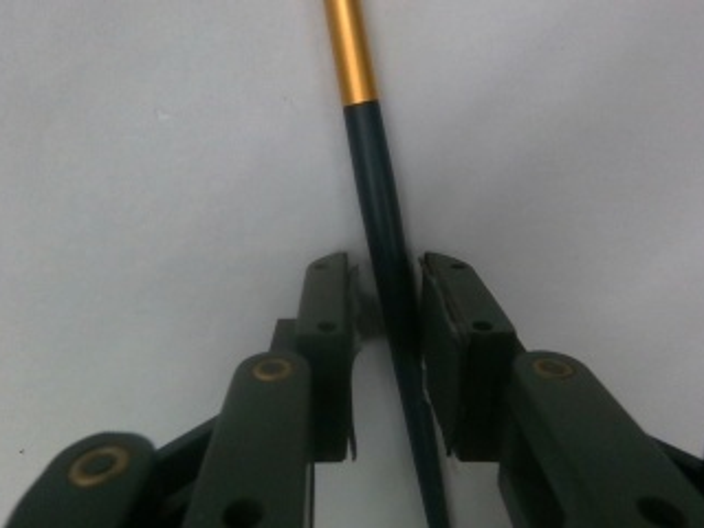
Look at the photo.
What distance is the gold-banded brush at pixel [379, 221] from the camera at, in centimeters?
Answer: About 10.1cm
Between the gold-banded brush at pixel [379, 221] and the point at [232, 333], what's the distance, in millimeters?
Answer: About 43mm
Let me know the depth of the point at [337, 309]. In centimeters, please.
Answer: About 7.6cm
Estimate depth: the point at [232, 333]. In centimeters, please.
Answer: About 11.1cm
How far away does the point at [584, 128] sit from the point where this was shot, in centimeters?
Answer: About 10.4cm
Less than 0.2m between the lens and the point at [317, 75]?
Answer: Yep
